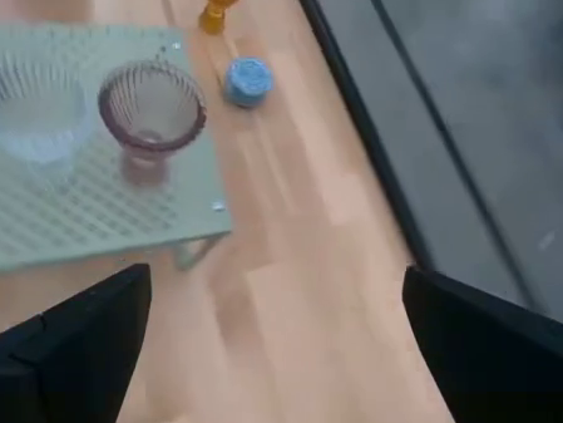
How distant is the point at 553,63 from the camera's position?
105.08 inches

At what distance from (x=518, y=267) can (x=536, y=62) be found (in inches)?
56.78

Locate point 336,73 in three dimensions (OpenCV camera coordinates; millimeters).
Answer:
(84, -215, 648)

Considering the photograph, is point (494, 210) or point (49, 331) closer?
point (49, 331)

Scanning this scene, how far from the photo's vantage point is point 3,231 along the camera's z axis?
0.886ft

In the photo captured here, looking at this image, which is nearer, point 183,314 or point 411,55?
point 183,314

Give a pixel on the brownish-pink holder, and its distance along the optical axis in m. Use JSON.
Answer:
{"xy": [152, 109], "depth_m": 0.265}

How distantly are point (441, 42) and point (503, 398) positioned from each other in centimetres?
257.9

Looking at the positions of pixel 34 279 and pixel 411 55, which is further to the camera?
pixel 411 55

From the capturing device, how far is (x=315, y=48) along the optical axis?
26.04 inches

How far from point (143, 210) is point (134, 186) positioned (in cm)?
2.1

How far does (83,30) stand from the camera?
0.353m

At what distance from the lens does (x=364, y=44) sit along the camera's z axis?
205.8cm

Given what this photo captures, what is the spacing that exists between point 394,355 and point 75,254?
1.292 ft

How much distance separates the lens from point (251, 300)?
46.5 centimetres

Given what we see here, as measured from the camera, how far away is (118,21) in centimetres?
53.6

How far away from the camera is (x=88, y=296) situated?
0.080 meters

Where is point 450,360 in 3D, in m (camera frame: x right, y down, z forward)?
(0.036, 0.032, 0.090)
